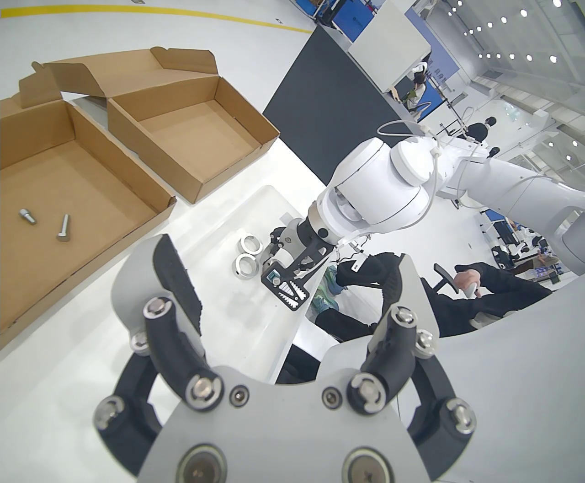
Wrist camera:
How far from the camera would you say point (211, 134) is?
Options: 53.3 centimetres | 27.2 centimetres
53.3 centimetres
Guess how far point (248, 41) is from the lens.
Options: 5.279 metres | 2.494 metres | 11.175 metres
2.494 metres
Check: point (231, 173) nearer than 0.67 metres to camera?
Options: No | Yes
Yes
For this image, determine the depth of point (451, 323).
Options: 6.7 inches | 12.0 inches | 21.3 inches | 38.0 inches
38.0 inches
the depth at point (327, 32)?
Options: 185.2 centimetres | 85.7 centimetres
85.7 centimetres
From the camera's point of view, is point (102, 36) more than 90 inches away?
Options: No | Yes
No
